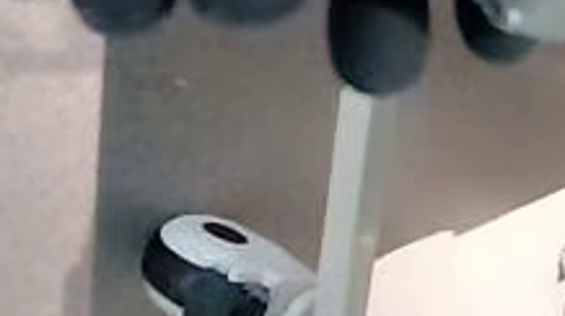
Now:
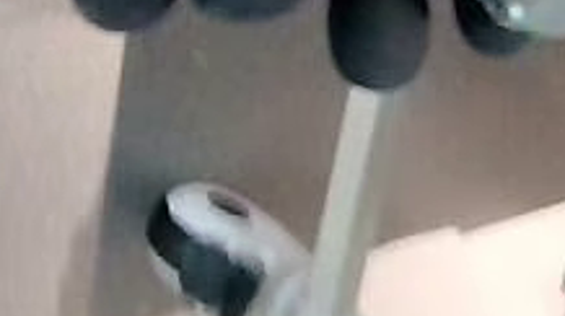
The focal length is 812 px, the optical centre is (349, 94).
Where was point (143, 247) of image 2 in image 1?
[140, 285]
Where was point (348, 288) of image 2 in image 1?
[356, 301]
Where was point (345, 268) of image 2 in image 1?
[351, 280]
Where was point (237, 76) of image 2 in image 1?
[217, 101]
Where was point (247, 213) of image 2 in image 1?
[245, 239]
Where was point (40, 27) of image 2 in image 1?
[11, 71]
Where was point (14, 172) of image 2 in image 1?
out of view
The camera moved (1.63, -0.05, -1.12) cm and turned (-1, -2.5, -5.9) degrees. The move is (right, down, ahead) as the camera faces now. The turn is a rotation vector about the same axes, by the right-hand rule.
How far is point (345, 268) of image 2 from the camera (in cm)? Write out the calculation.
Match in image 1: (351, 280)
Lens distortion: small
Corrected for the turn = (351, 280) rotated by (1, 2.5, 5.9) degrees = (368, 266)
Disparity in x = 368 - 345 = 23 px
Pixels from centre = 368 - 349 = 19 px
Depth = (focal length * move right - pixels from centre * move ahead) / disparity = (812 * 1.63 - 19 * (-1.12)) / 23 = (1323.56 - (-21.28)) / 23 = 1344.84 / 23 = 58.5 cm
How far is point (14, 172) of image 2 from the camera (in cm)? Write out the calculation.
Match in image 1: out of view, so can't triangulate
Depth by eye ~ 62.8 cm
